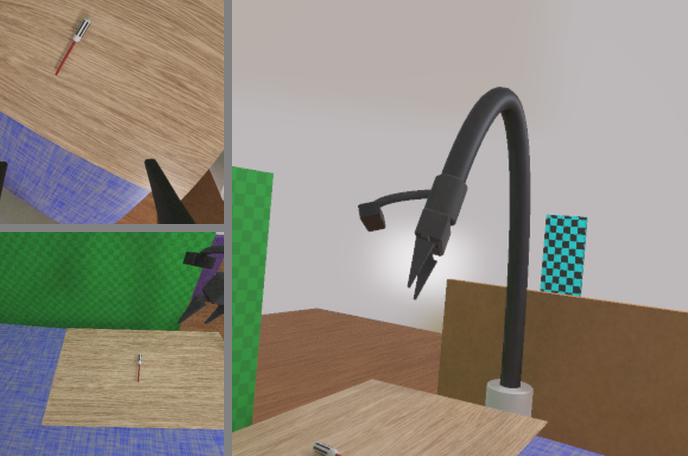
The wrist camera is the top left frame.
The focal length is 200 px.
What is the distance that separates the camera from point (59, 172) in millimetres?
391

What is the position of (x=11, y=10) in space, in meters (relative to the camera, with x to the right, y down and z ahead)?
(-0.176, -0.185, 0.288)

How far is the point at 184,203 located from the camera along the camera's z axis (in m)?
0.606

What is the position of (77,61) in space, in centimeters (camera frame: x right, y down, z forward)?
(-5.5, -8.2, 30.8)

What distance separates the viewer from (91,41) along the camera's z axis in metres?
0.294

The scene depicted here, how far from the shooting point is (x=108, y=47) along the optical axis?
0.967 feet

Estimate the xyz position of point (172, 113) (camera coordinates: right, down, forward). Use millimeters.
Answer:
(100, 3, 318)

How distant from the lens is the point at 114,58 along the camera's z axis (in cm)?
30.0

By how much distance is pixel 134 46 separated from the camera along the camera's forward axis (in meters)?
0.290

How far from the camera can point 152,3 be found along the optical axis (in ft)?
0.866

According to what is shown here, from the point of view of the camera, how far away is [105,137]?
0.347 m

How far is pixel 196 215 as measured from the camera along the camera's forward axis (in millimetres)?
511
